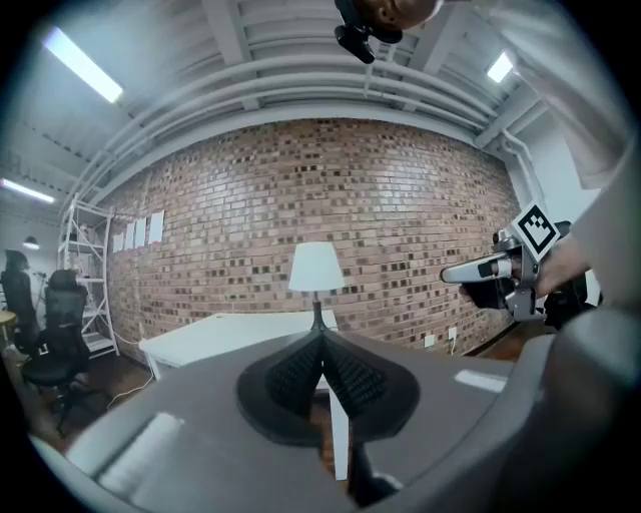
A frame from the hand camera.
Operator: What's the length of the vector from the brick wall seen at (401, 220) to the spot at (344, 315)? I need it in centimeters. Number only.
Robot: 78.6
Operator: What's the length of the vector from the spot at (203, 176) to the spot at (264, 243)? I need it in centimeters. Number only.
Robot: 86.9
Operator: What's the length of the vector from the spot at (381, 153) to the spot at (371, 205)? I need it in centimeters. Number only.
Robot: 52.7
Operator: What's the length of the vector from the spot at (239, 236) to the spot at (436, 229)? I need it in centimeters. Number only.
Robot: 148.8
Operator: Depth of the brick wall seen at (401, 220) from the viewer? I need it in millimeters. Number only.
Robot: 1021
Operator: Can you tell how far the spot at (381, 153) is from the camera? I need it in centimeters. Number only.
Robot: 108.0
